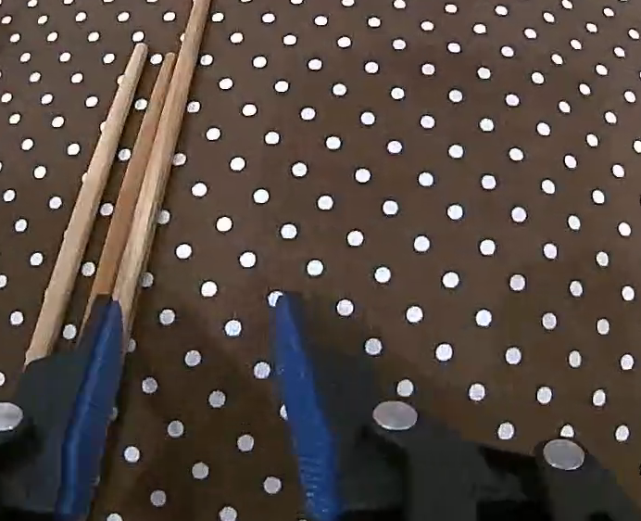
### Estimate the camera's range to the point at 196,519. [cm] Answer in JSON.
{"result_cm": 12.0}

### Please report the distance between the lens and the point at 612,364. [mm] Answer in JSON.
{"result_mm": 129}

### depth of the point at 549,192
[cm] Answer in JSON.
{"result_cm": 14.4}

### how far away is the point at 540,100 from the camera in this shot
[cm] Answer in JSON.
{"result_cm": 15.3}

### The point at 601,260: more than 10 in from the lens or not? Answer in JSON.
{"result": false}

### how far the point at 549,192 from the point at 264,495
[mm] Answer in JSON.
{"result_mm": 102}

